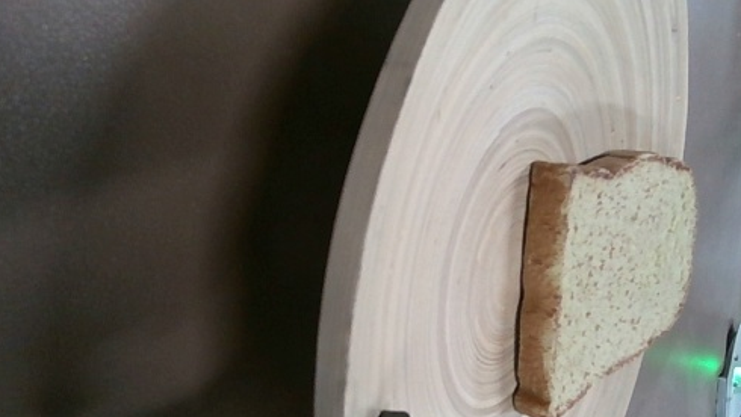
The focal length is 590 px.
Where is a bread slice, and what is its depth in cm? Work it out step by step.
Position in the image: (610, 228)
Edges: (599, 376), (615, 153)
Apparent span = √((615 − 599)² + (376 − 153)²) = 224 px
Real span ≈ 10.5 cm
Distance = focal length × real span / apparent span = 590 × 10.5 / 224 = 27.7 cm
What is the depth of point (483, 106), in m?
0.19
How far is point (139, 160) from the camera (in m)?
0.13
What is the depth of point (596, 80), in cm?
25.2
